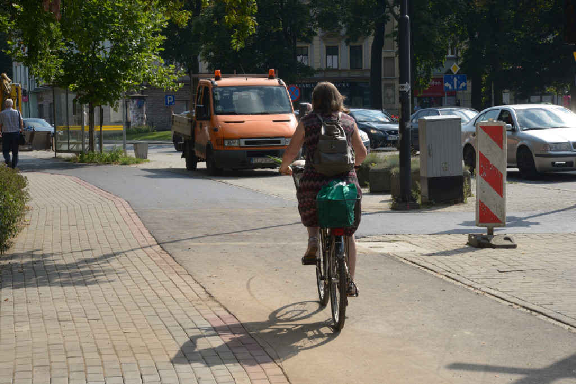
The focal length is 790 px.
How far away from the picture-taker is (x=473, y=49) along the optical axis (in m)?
45.6

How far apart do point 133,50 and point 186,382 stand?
20.5 metres

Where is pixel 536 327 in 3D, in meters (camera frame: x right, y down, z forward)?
(1.68, 0.91, 5.31)

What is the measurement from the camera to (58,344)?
4.91 metres

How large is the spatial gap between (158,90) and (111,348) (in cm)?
6176

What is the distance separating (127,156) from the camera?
2506 cm

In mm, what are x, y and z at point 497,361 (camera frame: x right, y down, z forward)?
(1230, 996, 4613)

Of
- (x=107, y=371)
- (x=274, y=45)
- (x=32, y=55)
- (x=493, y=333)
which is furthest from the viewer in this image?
(x=274, y=45)

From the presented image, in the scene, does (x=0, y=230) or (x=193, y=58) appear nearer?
(x=0, y=230)

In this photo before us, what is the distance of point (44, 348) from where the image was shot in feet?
15.8

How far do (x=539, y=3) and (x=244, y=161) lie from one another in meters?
30.3

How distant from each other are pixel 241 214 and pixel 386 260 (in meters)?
4.01

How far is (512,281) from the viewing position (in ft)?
22.1

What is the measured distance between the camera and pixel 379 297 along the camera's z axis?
6.29 meters

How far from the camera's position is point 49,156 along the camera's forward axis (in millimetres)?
30156

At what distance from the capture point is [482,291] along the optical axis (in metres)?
6.41

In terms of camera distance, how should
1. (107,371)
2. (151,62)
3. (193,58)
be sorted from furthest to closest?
(193,58) → (151,62) → (107,371)

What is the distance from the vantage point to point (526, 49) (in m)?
43.7

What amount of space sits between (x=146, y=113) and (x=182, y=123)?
44.9 meters

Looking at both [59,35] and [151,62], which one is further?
[151,62]

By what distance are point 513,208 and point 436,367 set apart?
25.6 ft

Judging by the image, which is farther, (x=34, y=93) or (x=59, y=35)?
(x=34, y=93)

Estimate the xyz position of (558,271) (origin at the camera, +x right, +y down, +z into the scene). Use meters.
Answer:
(2.45, 0.72, 7.14)
